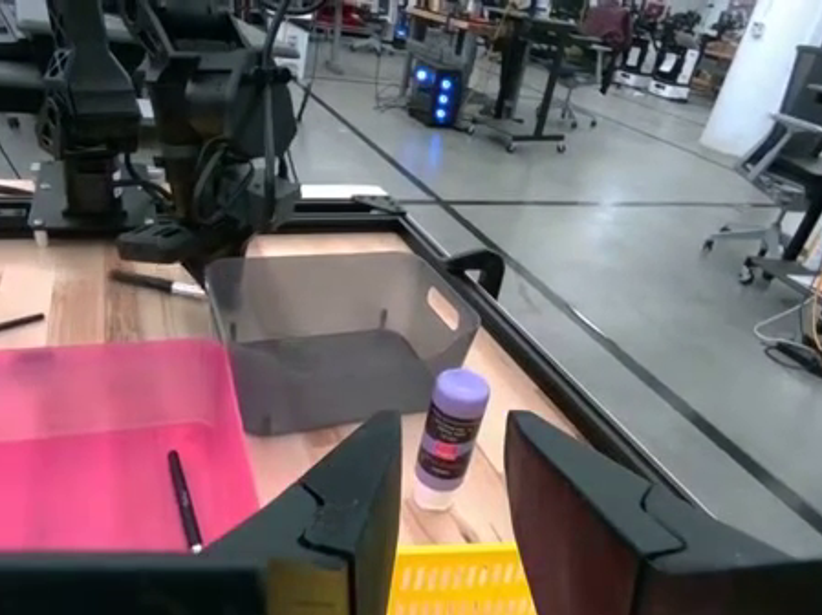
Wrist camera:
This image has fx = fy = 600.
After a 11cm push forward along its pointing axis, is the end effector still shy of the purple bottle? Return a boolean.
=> True
